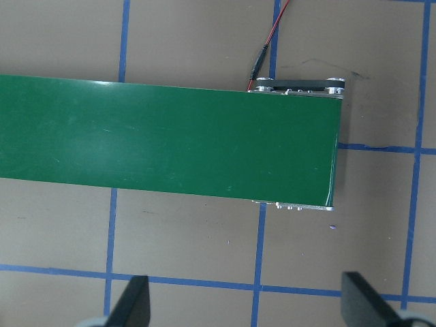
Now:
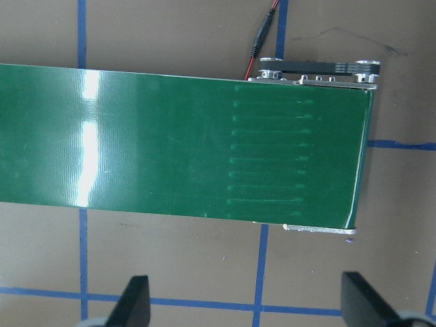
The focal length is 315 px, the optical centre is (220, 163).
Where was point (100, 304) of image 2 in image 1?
[122, 284]
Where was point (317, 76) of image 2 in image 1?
[299, 89]
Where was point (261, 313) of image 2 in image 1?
[260, 292]
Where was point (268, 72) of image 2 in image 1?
[263, 88]
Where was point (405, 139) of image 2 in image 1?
[372, 143]
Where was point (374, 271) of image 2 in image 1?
[355, 254]
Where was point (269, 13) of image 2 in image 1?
[263, 48]
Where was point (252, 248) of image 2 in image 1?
[252, 233]
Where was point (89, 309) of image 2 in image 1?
[112, 288]
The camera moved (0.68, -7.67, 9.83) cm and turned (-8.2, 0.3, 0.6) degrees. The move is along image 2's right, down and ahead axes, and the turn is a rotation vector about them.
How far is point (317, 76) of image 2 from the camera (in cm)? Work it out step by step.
Match in image 1: (299, 89)
Lens distortion: small
With the camera's turn undone = (299, 89) rotated by (8.2, -0.3, -0.6) degrees = (300, 39)
Shift in y = 39 - 76 = -37 px
Pixels from centre = 39 - 163 = -124 px
Depth = (focal length * move down - pixels from centre * move ahead) / shift = (315 * (-7.67) - (-124) * 9.83) / (-37) = (-2416.05 - (-1218.92)) / (-37) = -1197.13 / (-37) = 32.4 cm
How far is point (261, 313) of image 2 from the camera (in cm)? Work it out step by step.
Match in image 1: (260, 292)
Lens distortion: small
With the camera's turn undone = (260, 292) rotated by (8.2, -0.3, -0.6) degrees = (258, 241)
Shift in y = 241 - 313 = -72 px
Pixels from centre = 241 - 163 = 78 px
Depth = (focal length * move down - pixels from centre * move ahead) / shift = (315 * (-7.67) - 78 * 9.83) / (-72) = (-2416.05 - 766.74) / (-72) = -3182.79 / (-72) = 44.2 cm
